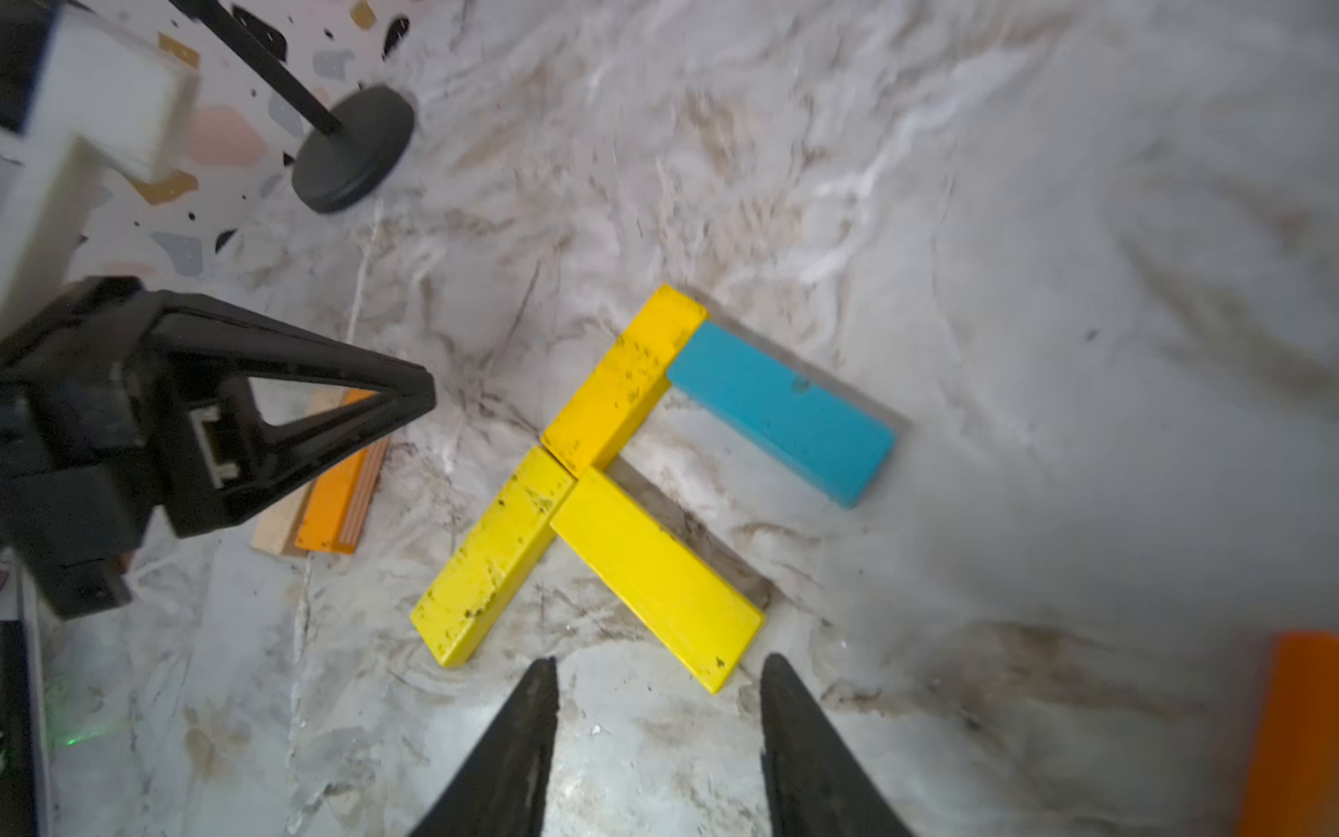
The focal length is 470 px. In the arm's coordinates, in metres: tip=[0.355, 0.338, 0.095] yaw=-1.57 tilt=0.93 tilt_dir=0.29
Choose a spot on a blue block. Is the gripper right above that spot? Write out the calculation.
Blue block: pixel (811, 428)
Going straight down, the gripper lands at: (737, 667)
Error right in the image ~ 0.032 m
Error up in the image ~ 0.075 m
Image right, in the arm's axes = (cos(yaw), sin(yaw)) = (cos(-1.57), sin(-1.57)) = (0.001, -1.000)
Image up, in the arm's axes = (-sin(yaw), cos(yaw)) = (1.000, 0.001)
Move = error right * image right + error up * image up = 0.032 * (0.001, -1.000) + 0.075 * (1.000, 0.001) = (0.075, -0.032) m
New position = tip + move = (0.355, 0.338) + (0.075, -0.032) = (0.430, 0.306) m
Length of the move = sqrt(0.075**2 + (-0.032)**2) = 0.082 m
Lined up (within 0.02 m)? 0.082 >= 0.02, so no
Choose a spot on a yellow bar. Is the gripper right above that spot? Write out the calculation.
Yellow bar: pixel (509, 538)
Going straight down, the gripper lands at: (737, 667)
Error right in the image ~ -0.096 m
Error up in the image ~ 0.044 m
Image right, in the arm's axes = (cos(yaw), sin(yaw)) = (cos(-1.57), sin(-1.57)) = (0.001, -1.000)
Image up, in the arm's axes = (-sin(yaw), cos(yaw)) = (1.000, 0.001)
Move = error right * image right + error up * image up = -0.096 * (0.001, -1.000) + 0.044 * (1.000, 0.001) = (0.044, 0.096) m
New position = tip + move = (0.355, 0.338) + (0.044, 0.096) = (0.399, 0.434) m
Length of the move = sqrt(0.044**2 + 0.096**2) = 0.106 m
Lined up (within 0.02 m)? 0.106 >= 0.02, so no
